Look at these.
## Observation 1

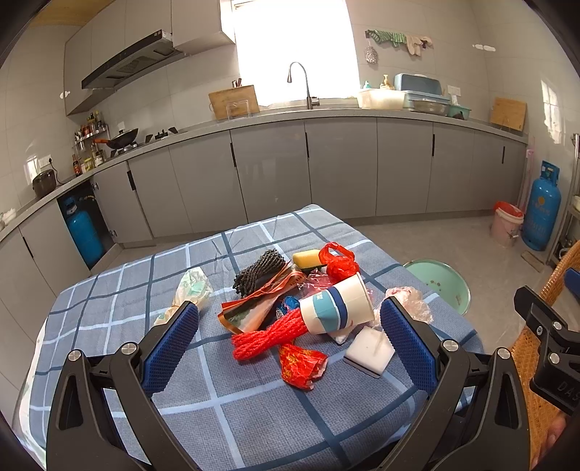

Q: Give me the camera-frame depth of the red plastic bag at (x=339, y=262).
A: 314 millimetres
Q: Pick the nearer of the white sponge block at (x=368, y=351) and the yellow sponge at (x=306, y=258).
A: The white sponge block
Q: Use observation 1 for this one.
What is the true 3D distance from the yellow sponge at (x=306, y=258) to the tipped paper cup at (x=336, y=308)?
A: 142 millimetres
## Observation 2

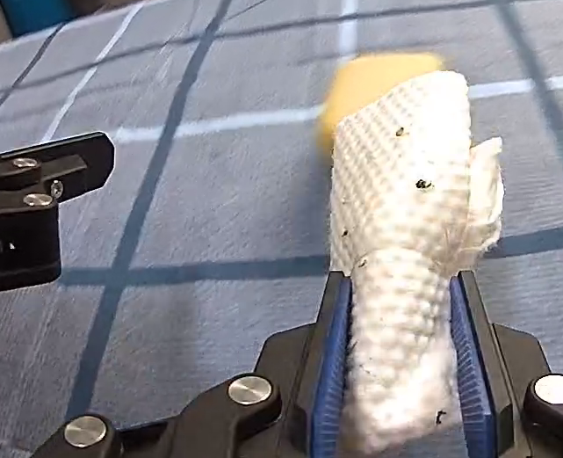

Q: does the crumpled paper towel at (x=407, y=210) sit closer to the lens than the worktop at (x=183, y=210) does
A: Yes
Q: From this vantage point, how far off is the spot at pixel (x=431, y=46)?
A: 300 millimetres
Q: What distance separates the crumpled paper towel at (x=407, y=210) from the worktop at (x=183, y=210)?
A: 163 millimetres
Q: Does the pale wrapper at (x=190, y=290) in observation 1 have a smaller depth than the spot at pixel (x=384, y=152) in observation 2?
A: No
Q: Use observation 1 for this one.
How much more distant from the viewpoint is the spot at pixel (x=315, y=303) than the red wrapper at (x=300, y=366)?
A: 42 millimetres
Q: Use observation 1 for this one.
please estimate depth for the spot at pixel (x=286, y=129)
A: 1135 millimetres
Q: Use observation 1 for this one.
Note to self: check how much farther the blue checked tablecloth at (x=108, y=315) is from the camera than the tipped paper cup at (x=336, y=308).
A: 96 millimetres
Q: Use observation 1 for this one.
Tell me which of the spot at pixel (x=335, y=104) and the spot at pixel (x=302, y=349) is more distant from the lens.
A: The spot at pixel (x=335, y=104)
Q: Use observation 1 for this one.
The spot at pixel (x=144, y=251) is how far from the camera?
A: 1559 millimetres
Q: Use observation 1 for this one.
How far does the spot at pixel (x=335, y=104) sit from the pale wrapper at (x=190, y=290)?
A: 1676 millimetres
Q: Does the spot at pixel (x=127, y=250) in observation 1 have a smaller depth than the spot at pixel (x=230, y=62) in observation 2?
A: No
